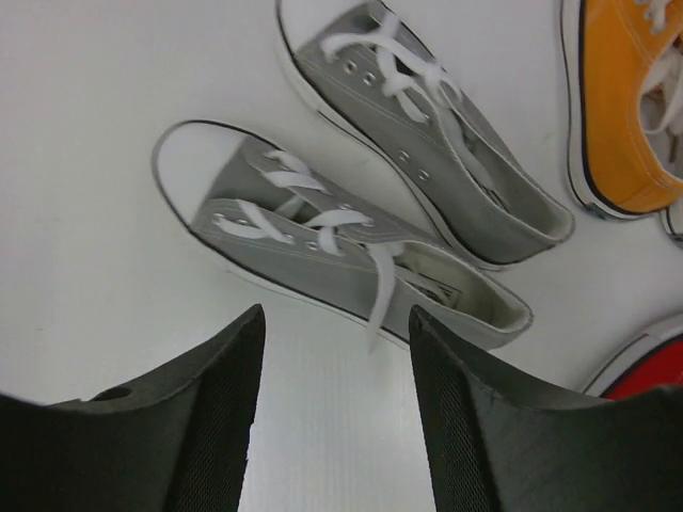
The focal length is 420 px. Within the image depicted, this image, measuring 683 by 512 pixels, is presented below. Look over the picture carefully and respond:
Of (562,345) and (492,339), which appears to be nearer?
(492,339)

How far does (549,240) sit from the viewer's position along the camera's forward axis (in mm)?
215

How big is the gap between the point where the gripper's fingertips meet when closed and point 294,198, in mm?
106

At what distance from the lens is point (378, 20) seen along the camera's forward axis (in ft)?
0.861

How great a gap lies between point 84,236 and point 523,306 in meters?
0.296

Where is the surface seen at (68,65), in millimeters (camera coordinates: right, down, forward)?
(-214, -152, 327)

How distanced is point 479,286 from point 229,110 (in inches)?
8.72

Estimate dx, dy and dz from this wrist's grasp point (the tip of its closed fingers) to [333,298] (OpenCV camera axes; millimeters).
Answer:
(-2, 4, 104)

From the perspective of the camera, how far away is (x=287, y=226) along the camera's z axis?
233 millimetres

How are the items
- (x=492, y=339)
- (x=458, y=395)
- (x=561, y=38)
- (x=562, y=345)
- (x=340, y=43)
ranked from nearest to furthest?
(x=458, y=395) → (x=492, y=339) → (x=340, y=43) → (x=562, y=345) → (x=561, y=38)

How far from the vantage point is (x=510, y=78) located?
0.309 meters

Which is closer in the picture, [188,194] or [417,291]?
[417,291]

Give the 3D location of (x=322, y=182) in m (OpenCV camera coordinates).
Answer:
(-0.010, -0.042, 0.239)

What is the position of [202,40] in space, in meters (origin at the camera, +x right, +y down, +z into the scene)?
(-0.108, -0.171, 0.326)

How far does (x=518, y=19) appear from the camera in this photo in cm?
31.8

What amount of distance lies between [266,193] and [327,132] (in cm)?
9.0

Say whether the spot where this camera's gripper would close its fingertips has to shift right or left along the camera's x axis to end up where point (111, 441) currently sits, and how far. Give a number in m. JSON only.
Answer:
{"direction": "left", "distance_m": 0.026}

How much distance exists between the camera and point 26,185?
0.311 m

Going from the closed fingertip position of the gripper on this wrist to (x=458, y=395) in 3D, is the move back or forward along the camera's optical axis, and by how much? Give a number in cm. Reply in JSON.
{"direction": "back", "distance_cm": 6.4}

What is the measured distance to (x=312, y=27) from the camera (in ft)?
0.907

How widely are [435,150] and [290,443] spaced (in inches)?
8.06

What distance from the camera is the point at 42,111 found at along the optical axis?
1.053ft

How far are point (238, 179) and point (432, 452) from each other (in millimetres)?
193

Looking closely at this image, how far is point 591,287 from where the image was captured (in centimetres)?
28.1

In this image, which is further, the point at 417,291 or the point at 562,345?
the point at 562,345

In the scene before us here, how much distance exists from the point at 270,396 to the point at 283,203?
130 millimetres

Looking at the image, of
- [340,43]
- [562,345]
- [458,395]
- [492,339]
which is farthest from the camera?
[562,345]
